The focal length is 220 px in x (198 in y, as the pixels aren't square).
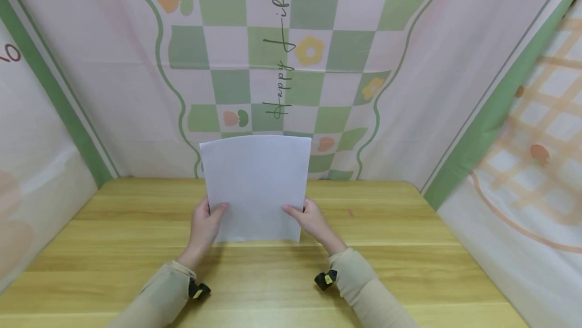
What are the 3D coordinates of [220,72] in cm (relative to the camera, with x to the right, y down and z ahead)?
(-15.7, -22.5, 48.3)

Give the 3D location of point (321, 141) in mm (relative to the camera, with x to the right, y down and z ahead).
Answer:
(85, -71, 629)

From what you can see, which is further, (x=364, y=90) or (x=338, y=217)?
(x=338, y=217)

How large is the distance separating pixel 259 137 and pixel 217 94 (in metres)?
0.22

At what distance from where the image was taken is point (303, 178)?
0.45 m

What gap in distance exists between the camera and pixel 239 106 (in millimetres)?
542

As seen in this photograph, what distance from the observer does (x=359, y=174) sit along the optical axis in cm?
76.1

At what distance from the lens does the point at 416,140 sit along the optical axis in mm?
650

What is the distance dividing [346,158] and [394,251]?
30.7 centimetres

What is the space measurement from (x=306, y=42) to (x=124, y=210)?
24.73 inches

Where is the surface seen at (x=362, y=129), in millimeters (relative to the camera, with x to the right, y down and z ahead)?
(199, -109, 630)

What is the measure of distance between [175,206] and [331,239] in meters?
0.43

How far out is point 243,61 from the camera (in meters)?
0.47

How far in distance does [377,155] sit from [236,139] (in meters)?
0.49

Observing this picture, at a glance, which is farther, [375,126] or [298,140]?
[375,126]

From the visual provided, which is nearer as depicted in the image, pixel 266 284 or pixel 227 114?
pixel 266 284

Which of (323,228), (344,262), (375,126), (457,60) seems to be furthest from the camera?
(375,126)

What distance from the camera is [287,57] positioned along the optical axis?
1.552ft

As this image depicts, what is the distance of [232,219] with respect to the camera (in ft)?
1.60

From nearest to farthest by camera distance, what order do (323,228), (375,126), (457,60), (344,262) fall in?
(344,262), (323,228), (457,60), (375,126)

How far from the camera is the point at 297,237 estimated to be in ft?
1.76

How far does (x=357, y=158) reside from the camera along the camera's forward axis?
70.6cm

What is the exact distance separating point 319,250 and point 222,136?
40.8 cm
